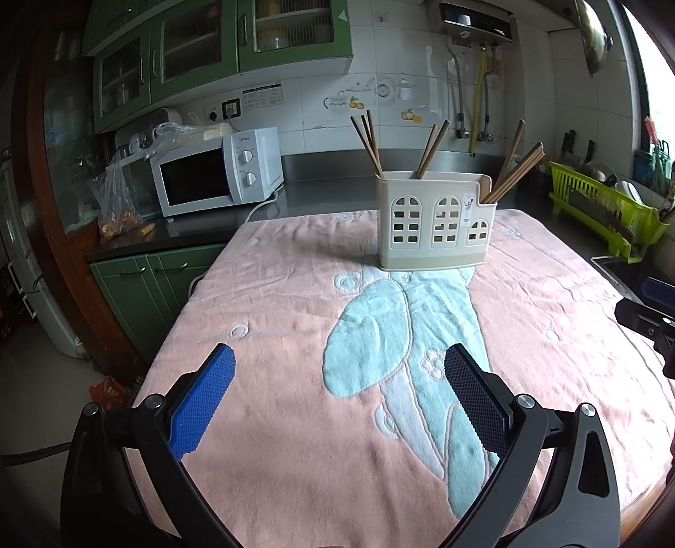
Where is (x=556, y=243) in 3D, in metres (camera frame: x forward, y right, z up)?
(0.455, 0.512, 0.069)

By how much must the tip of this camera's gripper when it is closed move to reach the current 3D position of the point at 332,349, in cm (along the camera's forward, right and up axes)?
(14.6, -0.8, -4.9)

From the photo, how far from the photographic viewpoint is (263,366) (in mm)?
257

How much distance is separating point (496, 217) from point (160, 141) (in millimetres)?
1087

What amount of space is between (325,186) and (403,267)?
663 millimetres

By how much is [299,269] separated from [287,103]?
89.8cm

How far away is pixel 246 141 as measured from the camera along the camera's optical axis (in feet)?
2.268

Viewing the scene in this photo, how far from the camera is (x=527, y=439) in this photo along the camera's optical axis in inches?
1.77

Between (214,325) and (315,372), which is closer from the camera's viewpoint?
(315,372)

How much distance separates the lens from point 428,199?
33.9 centimetres

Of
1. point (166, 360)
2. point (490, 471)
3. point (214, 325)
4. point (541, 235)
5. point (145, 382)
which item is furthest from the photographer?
point (541, 235)

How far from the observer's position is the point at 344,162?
107.0 cm

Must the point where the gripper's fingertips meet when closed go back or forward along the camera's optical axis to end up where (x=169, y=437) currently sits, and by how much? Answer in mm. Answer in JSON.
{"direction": "back", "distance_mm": 77}

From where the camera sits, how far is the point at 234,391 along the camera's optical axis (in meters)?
0.229

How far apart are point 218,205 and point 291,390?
0.763m

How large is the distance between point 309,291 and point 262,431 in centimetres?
21.1

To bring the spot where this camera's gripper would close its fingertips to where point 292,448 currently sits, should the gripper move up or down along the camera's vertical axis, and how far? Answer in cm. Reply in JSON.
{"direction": "down", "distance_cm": 11.3}

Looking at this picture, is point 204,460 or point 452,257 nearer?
point 204,460

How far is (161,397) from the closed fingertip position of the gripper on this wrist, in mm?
89

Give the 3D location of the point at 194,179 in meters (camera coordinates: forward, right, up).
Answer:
(0.751, -0.501, 0.319)

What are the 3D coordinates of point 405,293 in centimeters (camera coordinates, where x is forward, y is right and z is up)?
(35.3, 9.0, -2.9)

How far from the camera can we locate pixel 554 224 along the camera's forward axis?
0.598 meters

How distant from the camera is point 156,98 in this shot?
598 millimetres

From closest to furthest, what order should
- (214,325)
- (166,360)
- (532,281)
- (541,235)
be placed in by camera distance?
(166,360) < (214,325) < (532,281) < (541,235)

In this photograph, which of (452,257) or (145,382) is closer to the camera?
(145,382)

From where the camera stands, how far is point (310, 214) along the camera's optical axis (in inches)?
26.75

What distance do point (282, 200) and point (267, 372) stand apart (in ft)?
2.233
